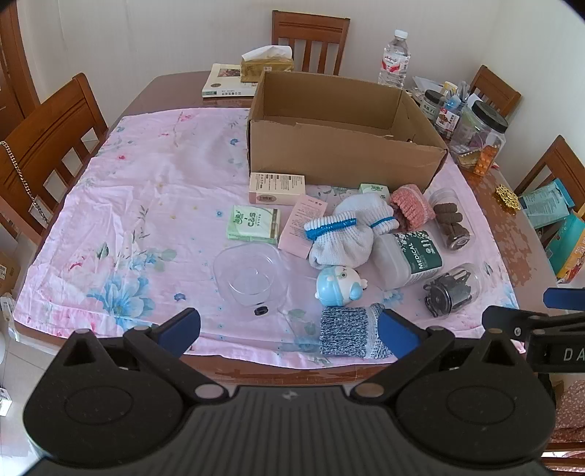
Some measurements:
What's the distance from my viewpoint to pixel (381,27)?
1: 522 millimetres
2: 3937 millimetres
3: 2007 millimetres
4: 1023 millimetres
Answer: 4
Does the camera see pixel (258,351) from a shorter distance than pixel (177,338)?
1: No
2: Yes
Answer: 1
Find the distance between pixel (174,265) and the camera.
1: 313 millimetres
2: 145 millimetres
3: 31 millimetres
4: 67 millimetres
Answer: 1
camera to pixel (280,116) longer than camera to pixel (354,38)?
1: No
2: Yes
Answer: 1
